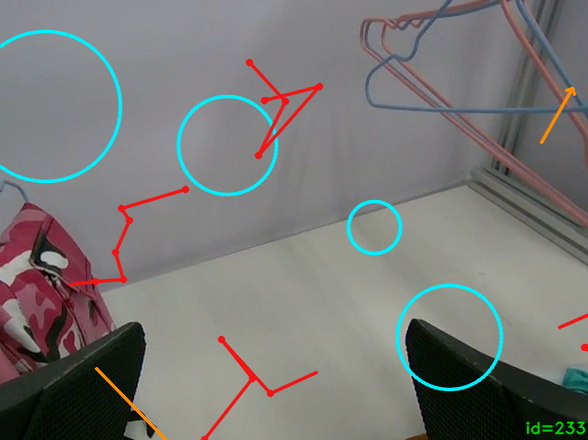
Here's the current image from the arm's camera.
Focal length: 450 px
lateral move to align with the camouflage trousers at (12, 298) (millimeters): left: 181
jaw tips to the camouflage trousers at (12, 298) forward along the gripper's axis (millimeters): 102
